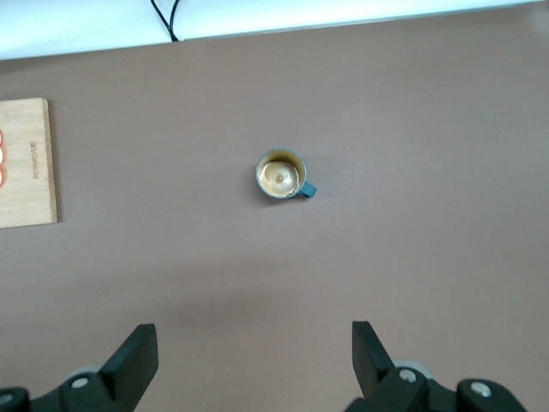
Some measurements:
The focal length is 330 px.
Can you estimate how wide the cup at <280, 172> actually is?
About 3.5 inches, judging by the image.
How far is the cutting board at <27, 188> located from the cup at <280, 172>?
It's about 18.7 inches.
